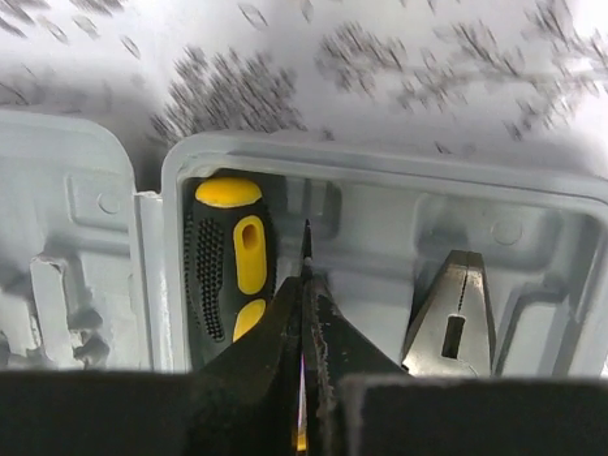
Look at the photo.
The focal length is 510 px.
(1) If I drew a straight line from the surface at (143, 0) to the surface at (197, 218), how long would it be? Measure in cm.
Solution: 6.4
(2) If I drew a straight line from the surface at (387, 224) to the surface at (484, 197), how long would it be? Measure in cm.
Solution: 2.9
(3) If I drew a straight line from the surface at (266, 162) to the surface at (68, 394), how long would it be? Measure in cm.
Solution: 10.3
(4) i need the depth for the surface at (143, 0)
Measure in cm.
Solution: 14.4
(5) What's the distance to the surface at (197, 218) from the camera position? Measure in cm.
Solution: 13.8
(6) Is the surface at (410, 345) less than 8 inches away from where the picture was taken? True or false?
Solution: True.
